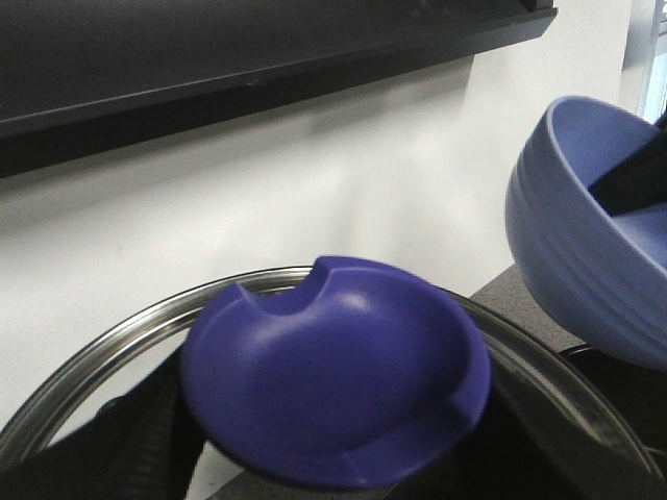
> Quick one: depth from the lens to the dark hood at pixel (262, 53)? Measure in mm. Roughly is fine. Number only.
263
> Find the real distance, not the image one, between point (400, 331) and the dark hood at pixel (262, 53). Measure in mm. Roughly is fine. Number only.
191
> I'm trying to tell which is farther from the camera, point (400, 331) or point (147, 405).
point (400, 331)
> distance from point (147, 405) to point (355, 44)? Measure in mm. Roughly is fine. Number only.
260
